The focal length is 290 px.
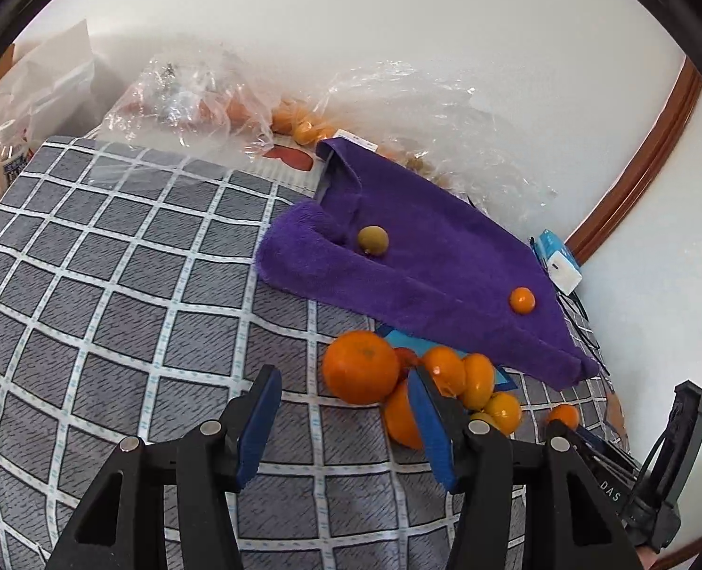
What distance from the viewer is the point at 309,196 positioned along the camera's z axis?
0.847 ft

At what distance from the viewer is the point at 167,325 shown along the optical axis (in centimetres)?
12.9

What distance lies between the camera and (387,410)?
0.145 metres

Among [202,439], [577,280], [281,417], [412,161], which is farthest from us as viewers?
[577,280]

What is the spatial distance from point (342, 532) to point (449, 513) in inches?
2.73

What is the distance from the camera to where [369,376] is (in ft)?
0.454

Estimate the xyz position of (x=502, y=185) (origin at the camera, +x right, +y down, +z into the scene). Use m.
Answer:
(0.257, -0.171, 0.423)

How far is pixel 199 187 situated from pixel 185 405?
0.167 metres

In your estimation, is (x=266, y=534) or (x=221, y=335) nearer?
(x=266, y=534)

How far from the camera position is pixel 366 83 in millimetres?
330

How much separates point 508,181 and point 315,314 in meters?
0.419

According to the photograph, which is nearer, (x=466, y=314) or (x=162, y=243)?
(x=162, y=243)

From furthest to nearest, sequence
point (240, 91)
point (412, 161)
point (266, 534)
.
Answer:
point (412, 161)
point (240, 91)
point (266, 534)

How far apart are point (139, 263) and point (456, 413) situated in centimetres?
18.0

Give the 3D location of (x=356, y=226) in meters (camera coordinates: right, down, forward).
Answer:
(0.005, -0.051, 0.252)

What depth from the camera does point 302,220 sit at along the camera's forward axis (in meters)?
0.170

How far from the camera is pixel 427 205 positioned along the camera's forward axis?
1.132 feet

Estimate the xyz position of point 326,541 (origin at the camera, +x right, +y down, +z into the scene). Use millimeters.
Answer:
(-11, 115, 92)

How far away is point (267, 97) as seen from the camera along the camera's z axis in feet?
0.896

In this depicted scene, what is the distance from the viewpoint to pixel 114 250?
135 millimetres

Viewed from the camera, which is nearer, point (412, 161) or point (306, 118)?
point (306, 118)

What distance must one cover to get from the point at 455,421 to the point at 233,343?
4.39 inches

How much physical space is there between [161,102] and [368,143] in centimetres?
25.3
